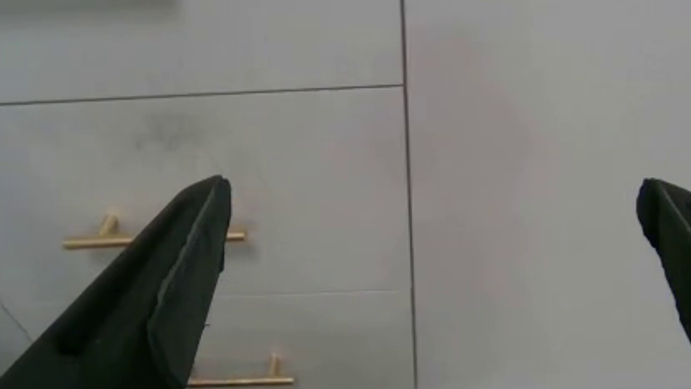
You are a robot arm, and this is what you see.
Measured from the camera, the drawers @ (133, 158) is 42 cm away.
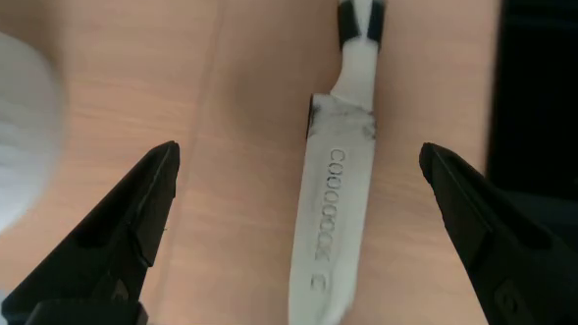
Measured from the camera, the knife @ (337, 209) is 21 cm away.
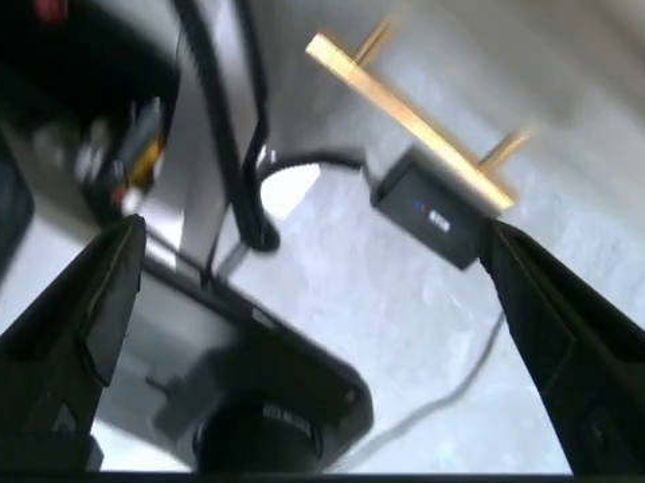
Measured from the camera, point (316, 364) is 31 cm away.
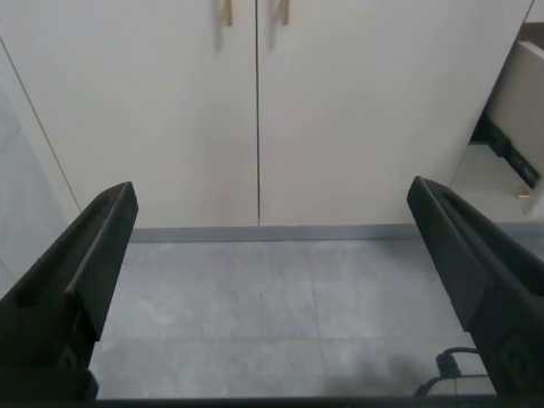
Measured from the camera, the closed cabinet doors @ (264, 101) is 66 cm away.
